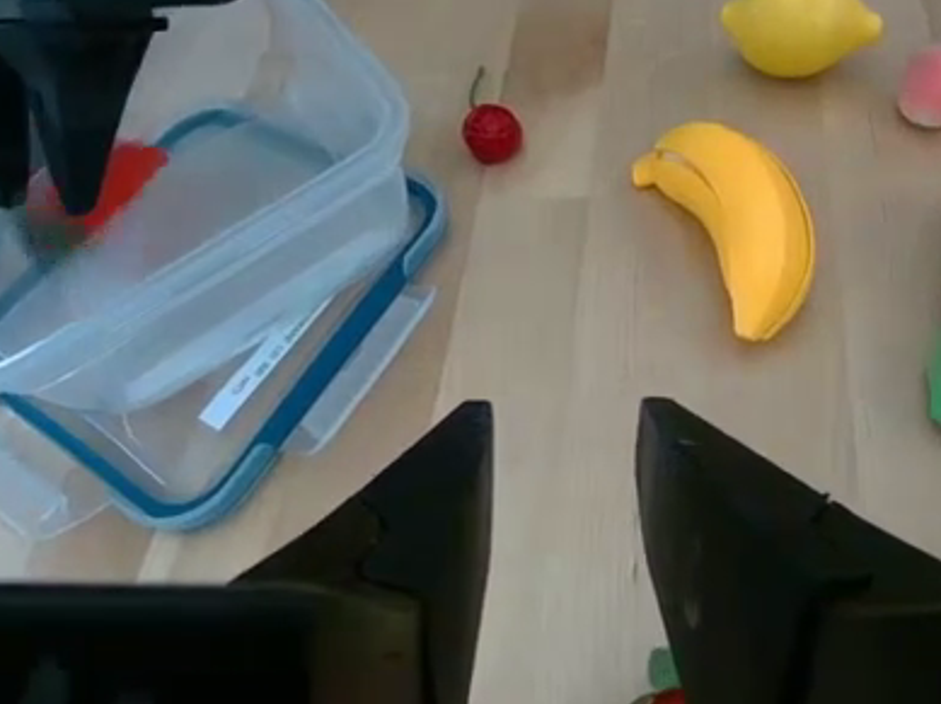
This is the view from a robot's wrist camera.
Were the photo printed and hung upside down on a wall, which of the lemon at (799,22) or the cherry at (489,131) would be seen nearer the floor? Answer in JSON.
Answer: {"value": "the lemon"}
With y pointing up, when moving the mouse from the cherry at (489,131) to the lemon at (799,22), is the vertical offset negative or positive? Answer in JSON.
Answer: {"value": "positive"}
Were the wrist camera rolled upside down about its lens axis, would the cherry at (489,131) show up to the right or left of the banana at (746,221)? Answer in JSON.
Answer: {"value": "right"}
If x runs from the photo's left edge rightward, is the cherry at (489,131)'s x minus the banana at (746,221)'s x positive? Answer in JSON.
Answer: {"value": "no"}
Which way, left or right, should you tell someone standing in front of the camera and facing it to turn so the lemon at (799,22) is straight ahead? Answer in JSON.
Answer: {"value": "left"}
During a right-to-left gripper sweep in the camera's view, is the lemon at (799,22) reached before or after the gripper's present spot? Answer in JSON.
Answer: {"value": "before"}
